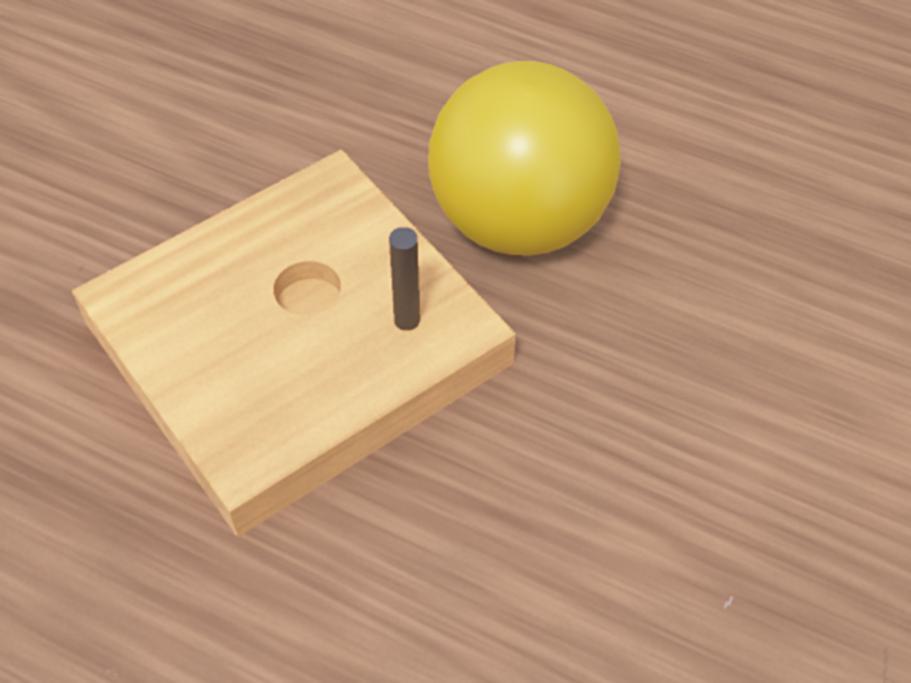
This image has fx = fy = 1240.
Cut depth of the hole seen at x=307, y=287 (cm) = 0.6
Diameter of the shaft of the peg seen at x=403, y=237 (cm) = 0.6
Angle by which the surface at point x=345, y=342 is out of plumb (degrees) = 90
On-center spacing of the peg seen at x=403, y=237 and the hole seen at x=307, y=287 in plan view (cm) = 2.3
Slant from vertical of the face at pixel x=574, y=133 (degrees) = 53
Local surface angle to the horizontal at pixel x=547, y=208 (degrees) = 74
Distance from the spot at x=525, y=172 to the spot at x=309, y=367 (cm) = 6.0
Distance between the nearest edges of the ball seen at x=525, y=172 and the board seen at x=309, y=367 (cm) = 0.7
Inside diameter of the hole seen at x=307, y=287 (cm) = 1.5
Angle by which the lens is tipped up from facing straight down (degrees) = 35
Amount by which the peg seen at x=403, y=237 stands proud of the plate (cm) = 2.7
